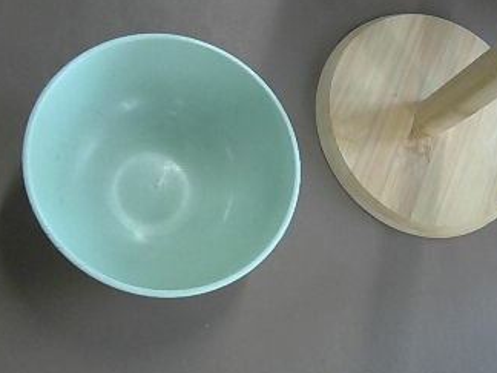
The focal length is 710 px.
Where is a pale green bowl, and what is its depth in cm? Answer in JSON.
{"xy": [160, 149], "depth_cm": 39.0}
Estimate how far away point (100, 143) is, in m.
0.376
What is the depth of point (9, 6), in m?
0.400
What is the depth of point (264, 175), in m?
0.374
